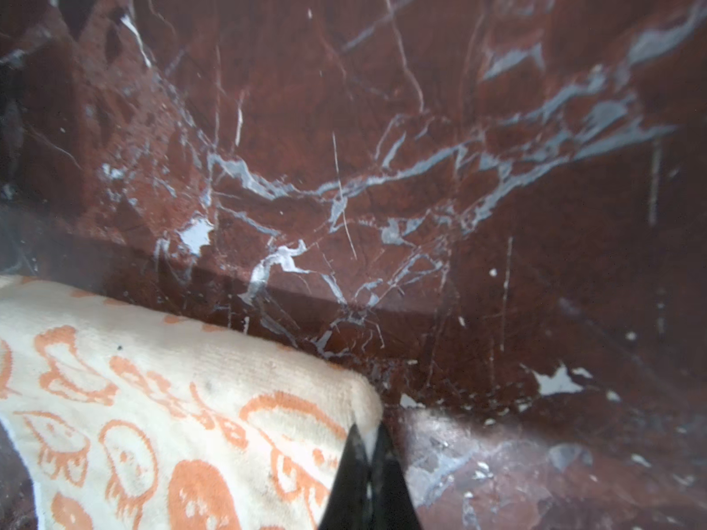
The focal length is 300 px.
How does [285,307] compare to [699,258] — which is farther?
[285,307]

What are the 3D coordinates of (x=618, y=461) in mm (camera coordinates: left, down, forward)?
(-81, 56, 87)

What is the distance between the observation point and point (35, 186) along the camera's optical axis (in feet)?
0.648

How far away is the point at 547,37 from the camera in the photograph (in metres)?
0.082

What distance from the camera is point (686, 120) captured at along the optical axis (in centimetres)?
7.3

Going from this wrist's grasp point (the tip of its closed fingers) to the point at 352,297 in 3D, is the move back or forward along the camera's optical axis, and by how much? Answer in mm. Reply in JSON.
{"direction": "forward", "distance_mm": 23}

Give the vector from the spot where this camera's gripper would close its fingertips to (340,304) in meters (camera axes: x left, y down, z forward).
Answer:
(0.008, -0.036, 0.026)

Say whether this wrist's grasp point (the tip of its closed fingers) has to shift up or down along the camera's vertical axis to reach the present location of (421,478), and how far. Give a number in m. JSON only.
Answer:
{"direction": "down", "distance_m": 0.026}

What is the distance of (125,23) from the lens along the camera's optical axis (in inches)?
5.82

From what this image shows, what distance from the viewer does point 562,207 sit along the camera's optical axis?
0.086m

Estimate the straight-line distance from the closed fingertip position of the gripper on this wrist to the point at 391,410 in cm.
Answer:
2.5

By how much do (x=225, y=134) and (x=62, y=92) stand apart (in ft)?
0.397

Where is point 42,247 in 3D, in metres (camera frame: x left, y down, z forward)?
(0.202, -0.011, 0.203)

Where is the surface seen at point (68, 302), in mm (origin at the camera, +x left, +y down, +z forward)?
(132, 16, 145)

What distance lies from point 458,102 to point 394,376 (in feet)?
0.302

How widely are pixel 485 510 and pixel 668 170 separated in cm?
11.6

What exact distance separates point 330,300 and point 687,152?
11.4 centimetres

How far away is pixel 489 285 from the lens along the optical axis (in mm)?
96

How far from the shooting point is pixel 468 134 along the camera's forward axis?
9.4 cm

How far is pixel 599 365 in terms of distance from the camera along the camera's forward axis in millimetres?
86

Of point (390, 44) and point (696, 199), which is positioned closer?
point (696, 199)

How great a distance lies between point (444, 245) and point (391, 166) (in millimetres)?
32

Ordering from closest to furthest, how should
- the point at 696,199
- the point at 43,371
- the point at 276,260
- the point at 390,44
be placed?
the point at 696,199
the point at 390,44
the point at 276,260
the point at 43,371

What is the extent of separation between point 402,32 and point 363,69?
0.053 feet

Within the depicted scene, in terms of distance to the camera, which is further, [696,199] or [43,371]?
[43,371]

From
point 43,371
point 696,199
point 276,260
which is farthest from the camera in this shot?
point 43,371

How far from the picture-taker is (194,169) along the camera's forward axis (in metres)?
0.142
